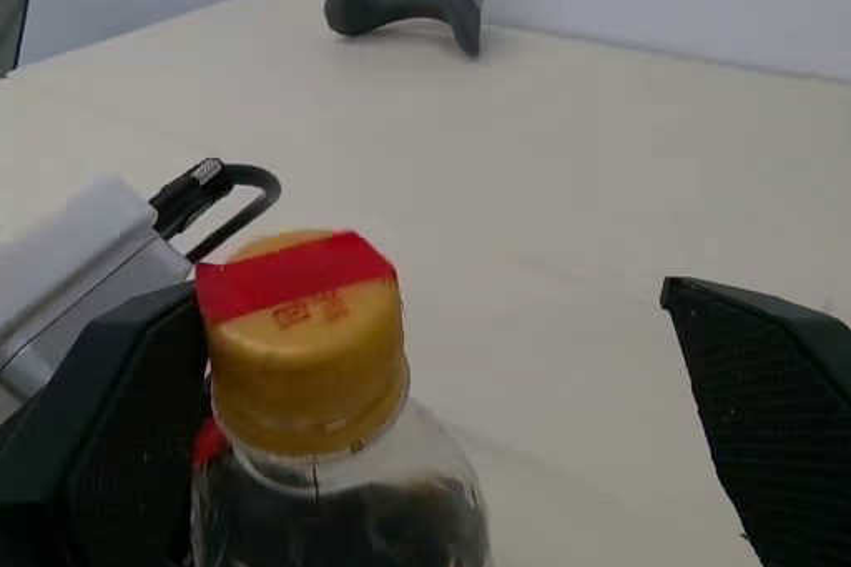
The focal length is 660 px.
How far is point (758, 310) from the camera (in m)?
0.08
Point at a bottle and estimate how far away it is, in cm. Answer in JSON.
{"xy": [339, 512], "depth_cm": 10.3}
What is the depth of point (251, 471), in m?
0.10
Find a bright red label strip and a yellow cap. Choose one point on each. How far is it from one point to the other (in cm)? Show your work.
Bright red label strip: at (240, 288), depth ≈ 9.5 cm
Yellow cap: at (309, 371), depth ≈ 8.7 cm
Difference across the image ≈ 1.5 cm
Depth difference = 9.5 − 8.7 = 0.8 cm
Straight-line distance = √(difference across the image² + depth difference²) = √(1.5² + 0.8²) = 1.7 cm
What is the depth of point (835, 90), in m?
0.53
